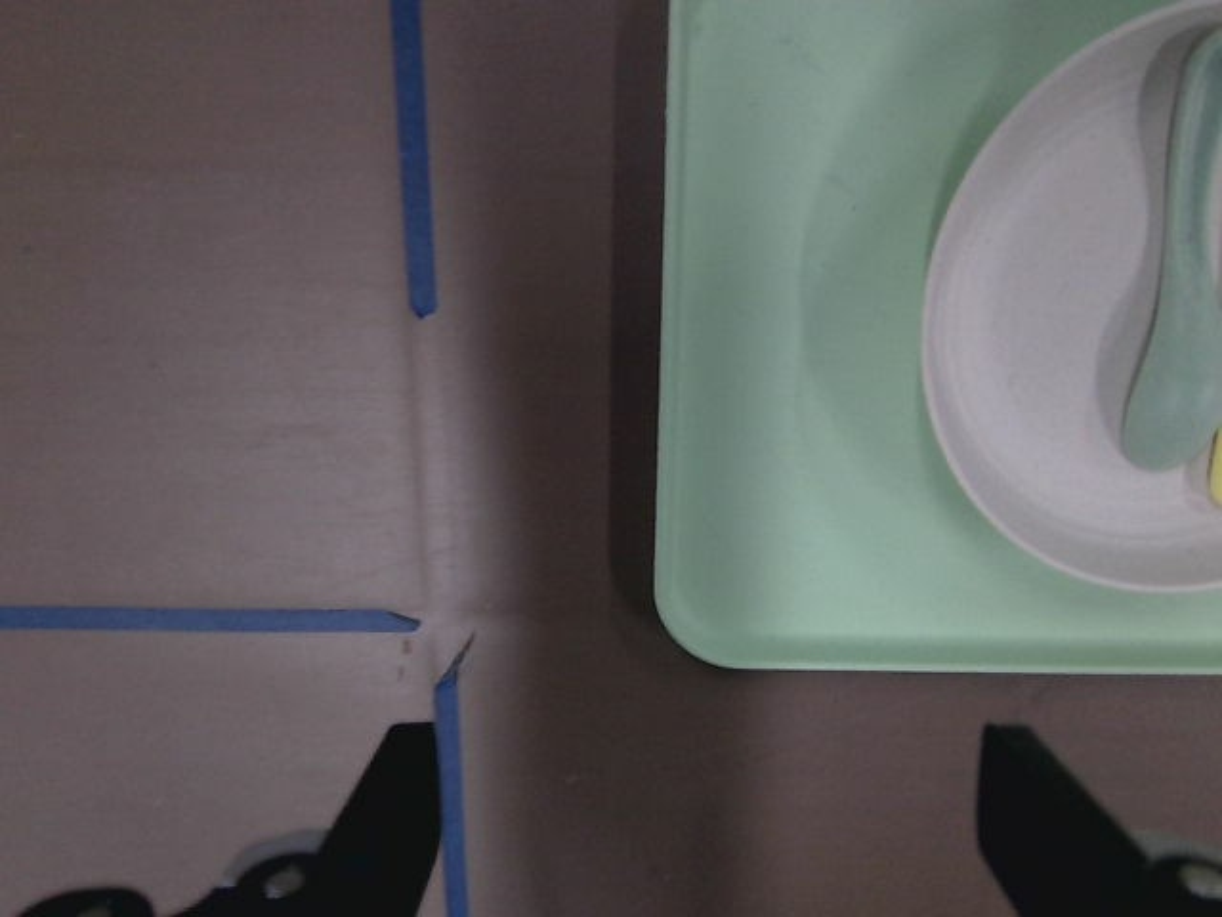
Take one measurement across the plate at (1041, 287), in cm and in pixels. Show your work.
True size ≈ 18.6 cm
Edge pixels: (1072, 58), (1072, 574)
Size in pixels = 574 - 58 = 516 px
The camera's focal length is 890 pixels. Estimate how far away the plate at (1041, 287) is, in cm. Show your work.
Distance = focal length × true size / size in pixels = 890 × 18.6 / 516 = 32.1 cm
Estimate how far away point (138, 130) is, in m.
0.308
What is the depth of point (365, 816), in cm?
11.0
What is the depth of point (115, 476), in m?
0.343
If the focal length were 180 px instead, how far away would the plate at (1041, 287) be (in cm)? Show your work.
Distance = focal length × true size / size in pixels = 180 × 18.6 / 516 = 6.5 cm
